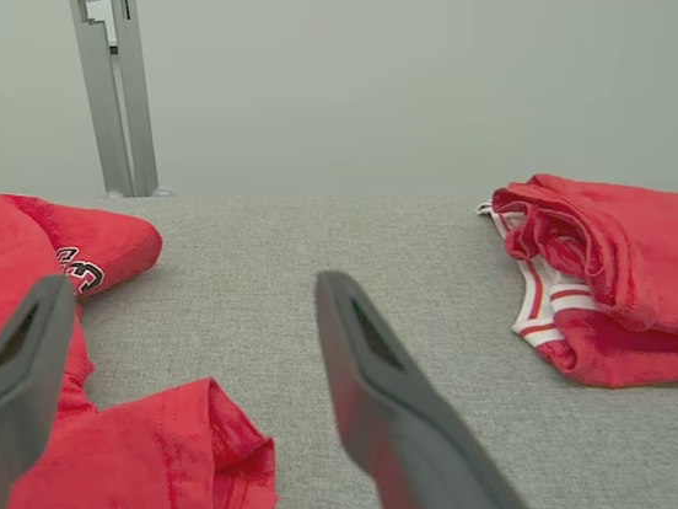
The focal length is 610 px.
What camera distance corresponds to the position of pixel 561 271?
0.352m

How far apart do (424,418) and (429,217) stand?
381 millimetres

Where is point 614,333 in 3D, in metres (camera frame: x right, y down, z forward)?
(0.122, 0.036, 0.318)

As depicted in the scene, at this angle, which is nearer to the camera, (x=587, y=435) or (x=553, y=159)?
(x=587, y=435)

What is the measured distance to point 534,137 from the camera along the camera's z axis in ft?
2.732

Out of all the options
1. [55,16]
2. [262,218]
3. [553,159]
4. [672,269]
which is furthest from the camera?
[553,159]

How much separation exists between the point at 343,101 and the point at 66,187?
1.281 feet

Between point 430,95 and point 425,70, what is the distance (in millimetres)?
32

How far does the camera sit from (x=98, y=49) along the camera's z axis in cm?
71.2

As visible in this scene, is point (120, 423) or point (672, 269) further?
point (672, 269)

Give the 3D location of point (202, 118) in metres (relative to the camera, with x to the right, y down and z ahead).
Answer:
(-0.173, -0.176, 0.771)

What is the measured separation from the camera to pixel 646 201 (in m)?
0.416

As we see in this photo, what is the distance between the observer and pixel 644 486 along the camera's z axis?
264mm

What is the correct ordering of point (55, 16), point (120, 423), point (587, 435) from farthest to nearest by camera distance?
1. point (55, 16)
2. point (587, 435)
3. point (120, 423)

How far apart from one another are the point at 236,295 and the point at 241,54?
47.5cm

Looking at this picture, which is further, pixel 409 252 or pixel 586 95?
pixel 586 95

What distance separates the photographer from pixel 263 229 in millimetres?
431

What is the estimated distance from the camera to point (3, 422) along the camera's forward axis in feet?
0.229

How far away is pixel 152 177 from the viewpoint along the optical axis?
2.643ft

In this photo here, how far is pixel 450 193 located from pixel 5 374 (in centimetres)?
45.3

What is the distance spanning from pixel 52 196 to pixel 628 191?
0.679m

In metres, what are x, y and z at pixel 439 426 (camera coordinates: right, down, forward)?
(0.012, 0.022, 0.082)

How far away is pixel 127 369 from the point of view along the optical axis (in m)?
0.290
